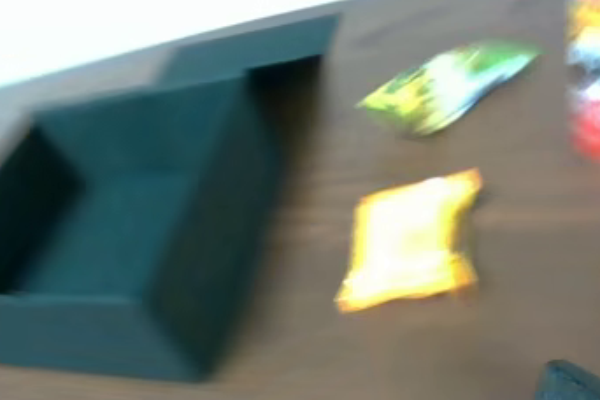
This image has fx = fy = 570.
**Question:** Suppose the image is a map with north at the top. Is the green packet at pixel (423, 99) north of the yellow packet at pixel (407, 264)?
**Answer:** Yes.

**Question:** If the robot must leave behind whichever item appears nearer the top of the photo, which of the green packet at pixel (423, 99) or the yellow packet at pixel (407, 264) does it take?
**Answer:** The yellow packet.

